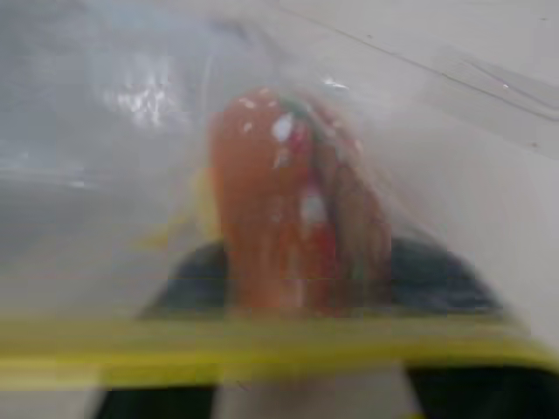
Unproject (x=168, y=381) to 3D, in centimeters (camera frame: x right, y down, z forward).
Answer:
(-2.3, 3.6, 7.2)

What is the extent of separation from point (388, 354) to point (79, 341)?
0.273 ft

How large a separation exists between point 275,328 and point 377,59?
15.0cm

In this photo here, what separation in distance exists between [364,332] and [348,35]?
0.556 feet

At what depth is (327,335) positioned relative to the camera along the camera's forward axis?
3.53 inches

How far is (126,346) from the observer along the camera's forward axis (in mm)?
86

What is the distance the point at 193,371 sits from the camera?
0.245 ft

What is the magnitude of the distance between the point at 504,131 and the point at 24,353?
20.8cm

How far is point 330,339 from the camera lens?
3.45 inches

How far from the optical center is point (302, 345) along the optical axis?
0.287 feet

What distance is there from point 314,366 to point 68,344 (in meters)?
0.073

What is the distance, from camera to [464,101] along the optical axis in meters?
0.160

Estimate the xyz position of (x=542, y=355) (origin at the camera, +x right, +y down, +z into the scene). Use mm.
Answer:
(74, 40, 94)

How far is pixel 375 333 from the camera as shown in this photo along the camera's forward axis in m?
0.084

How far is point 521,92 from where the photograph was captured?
0.533ft

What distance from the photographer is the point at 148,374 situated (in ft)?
0.244

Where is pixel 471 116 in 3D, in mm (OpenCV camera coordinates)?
(89, -43, 154)
